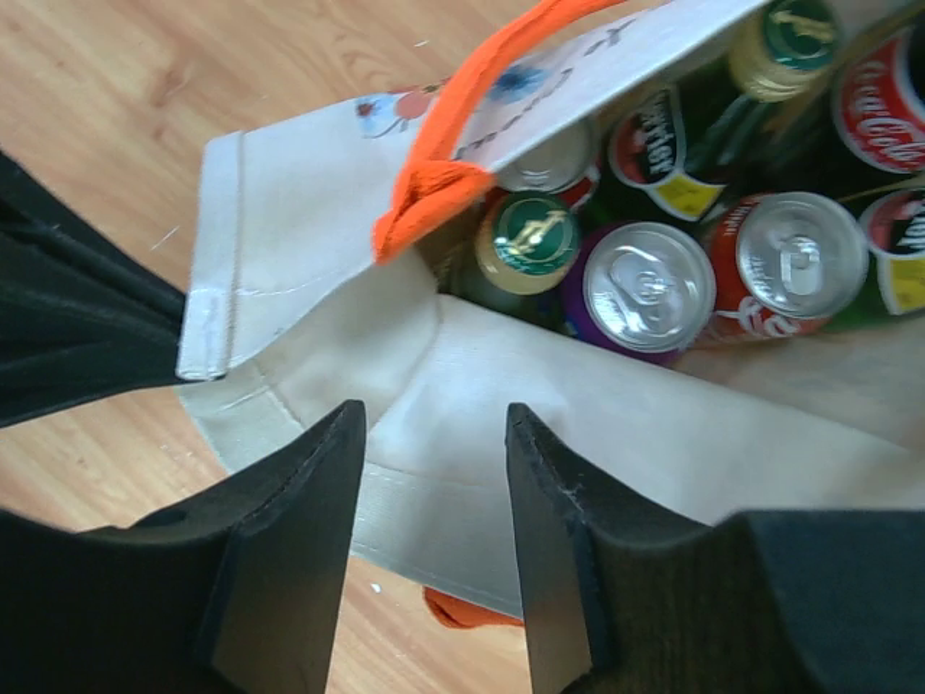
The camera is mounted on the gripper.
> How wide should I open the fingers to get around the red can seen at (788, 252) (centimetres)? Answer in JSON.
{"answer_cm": 6.1}
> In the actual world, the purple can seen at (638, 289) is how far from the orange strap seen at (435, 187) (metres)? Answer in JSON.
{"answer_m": 0.126}
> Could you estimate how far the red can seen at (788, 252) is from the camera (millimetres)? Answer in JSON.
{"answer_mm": 232}
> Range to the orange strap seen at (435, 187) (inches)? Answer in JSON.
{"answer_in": 5.4}
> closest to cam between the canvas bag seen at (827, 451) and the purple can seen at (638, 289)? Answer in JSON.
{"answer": "canvas bag"}
